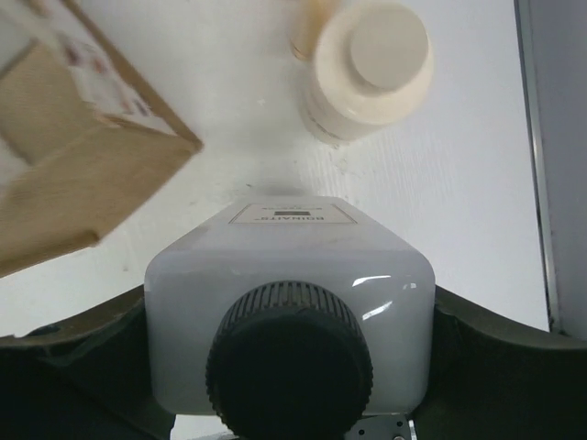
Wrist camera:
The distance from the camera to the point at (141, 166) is 27.2 centimeters.
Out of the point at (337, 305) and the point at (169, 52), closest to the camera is the point at (337, 305).
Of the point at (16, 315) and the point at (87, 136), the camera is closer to the point at (87, 136).
